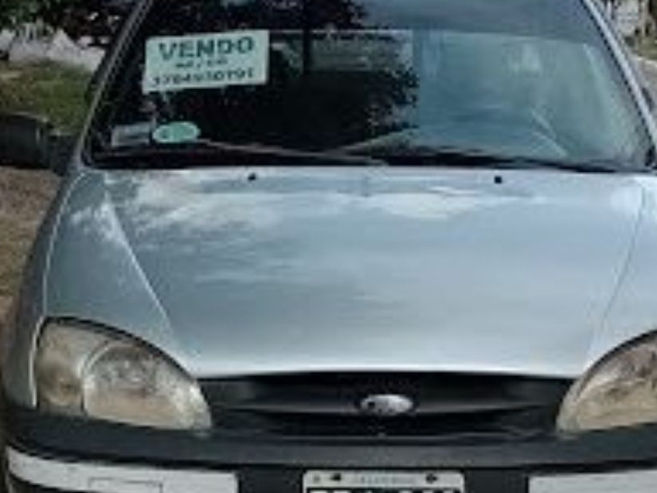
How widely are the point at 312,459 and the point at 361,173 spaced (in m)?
1.15

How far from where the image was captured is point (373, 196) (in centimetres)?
434

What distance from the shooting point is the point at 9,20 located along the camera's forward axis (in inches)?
629

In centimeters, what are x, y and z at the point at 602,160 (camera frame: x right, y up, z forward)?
(78, 24, 476)

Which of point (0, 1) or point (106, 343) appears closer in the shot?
point (106, 343)

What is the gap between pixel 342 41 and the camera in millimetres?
5163

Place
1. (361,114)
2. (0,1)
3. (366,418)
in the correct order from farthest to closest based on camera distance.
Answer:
(0,1) → (361,114) → (366,418)

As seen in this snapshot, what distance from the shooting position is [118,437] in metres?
3.70

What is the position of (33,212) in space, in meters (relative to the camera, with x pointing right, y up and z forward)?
(-1.75, 0.20, 10.09)

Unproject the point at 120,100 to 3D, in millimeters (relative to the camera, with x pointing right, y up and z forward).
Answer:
(-615, 432, 5038)

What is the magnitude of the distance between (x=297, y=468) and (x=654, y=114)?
2192 millimetres

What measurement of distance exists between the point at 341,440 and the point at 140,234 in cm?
84

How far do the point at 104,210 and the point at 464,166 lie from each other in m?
1.01

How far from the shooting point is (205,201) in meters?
4.36

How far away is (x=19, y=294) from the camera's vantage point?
13.7 feet

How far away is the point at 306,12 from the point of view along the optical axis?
17.2 ft

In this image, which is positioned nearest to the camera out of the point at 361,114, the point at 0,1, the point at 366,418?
the point at 366,418

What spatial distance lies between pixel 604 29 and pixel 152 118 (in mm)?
1483

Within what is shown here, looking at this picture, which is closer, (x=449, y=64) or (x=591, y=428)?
(x=591, y=428)

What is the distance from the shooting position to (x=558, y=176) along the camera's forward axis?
4.58 m

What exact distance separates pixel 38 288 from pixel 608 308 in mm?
1345

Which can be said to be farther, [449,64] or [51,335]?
[449,64]

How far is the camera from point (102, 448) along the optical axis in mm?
3703
